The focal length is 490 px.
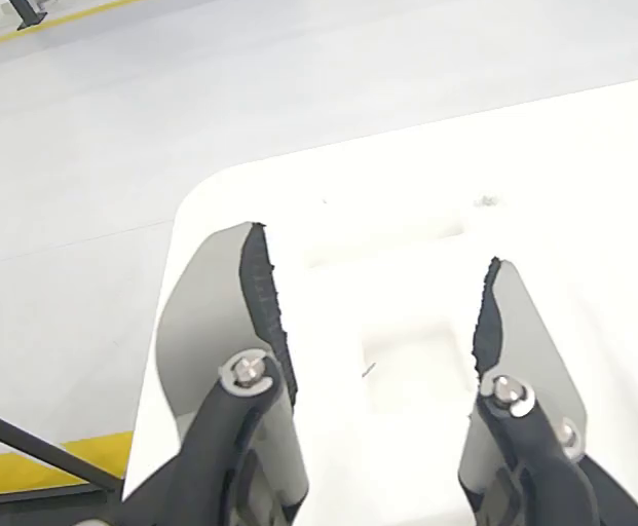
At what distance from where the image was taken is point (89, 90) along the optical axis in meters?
2.100

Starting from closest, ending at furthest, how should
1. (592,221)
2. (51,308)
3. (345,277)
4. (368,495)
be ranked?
1. (368,495)
2. (345,277)
3. (592,221)
4. (51,308)

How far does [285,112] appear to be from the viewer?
64.62 inches

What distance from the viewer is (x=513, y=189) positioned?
0.295m

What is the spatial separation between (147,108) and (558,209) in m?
1.847

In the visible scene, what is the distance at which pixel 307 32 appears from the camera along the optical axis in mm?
1950

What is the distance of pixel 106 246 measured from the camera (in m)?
1.431

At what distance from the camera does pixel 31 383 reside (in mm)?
1184

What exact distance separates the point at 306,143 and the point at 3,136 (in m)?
1.313

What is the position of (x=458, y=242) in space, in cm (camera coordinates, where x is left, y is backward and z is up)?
(-7.4, -25.5, 1.1)

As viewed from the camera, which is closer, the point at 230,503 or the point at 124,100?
the point at 230,503

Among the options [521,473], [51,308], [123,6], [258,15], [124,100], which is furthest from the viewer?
[123,6]

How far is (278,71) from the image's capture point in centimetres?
181.6

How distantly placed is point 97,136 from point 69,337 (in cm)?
88.5

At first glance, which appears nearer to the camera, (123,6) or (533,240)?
(533,240)

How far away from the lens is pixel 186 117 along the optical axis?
1775 millimetres

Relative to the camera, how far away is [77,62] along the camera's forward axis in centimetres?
231.3

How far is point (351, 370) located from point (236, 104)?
1664 millimetres

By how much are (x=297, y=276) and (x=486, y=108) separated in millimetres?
1324

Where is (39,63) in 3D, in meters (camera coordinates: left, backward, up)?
(1.304, -2.436, 0.935)

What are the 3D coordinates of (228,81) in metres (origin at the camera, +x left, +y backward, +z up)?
(0.329, -1.859, 0.664)

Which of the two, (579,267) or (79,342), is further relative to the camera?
(79,342)

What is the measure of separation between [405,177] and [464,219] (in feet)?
0.165
